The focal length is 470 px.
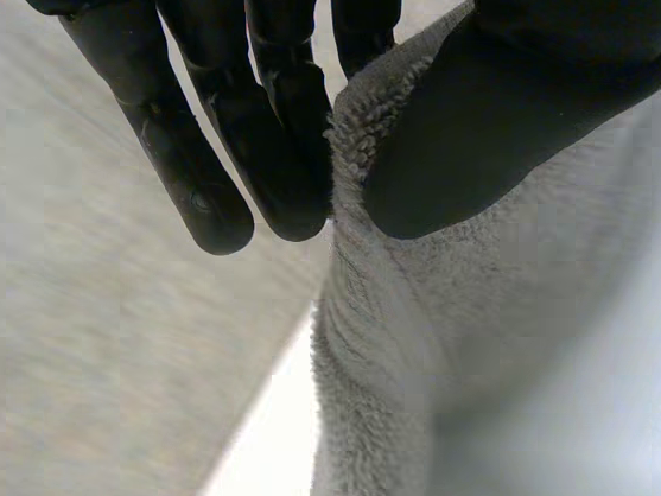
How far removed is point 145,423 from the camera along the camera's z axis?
0.547 meters

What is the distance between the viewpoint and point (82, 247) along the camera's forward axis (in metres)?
0.538

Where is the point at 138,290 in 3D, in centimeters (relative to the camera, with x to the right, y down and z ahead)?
(-22.7, 5.0, 56.1)

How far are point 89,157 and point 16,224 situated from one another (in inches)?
4.23

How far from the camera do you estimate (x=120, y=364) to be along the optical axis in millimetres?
543

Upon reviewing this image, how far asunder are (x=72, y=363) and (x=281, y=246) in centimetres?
28.6

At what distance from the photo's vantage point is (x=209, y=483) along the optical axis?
1.840 ft

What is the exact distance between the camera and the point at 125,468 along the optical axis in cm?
53.2

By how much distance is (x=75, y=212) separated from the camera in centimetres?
53.9

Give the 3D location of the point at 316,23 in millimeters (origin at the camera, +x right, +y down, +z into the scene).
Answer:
(-22, -351, 723)

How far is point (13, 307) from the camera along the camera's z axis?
50.2cm

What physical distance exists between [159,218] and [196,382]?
8.15 inches

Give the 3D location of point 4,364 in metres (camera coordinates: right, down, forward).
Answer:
(-0.337, 0.121, 0.492)

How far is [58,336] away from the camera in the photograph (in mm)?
517

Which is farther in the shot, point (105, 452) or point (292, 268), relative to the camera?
point (292, 268)

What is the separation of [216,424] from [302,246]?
0.848 ft

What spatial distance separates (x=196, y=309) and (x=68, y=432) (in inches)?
7.33

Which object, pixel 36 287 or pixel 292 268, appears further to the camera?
pixel 292 268

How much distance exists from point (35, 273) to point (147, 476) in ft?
0.858

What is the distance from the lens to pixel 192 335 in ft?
1.916
